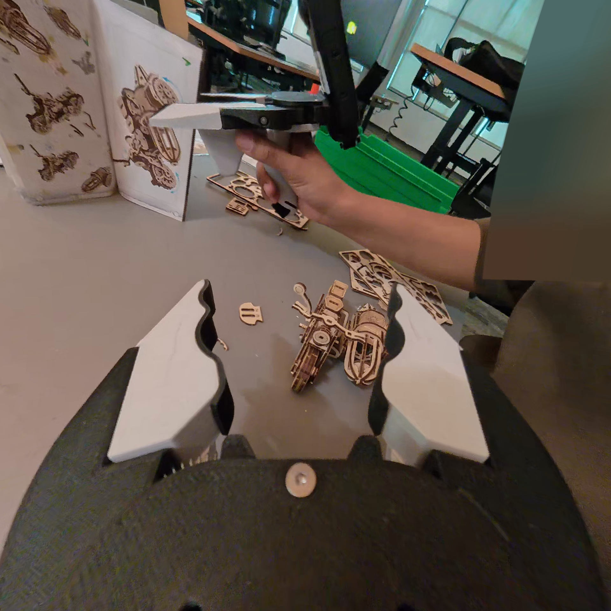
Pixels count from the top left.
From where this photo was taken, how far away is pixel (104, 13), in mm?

208 mm.

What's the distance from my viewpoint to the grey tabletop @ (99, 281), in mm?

223 mm.

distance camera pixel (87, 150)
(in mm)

258 mm.

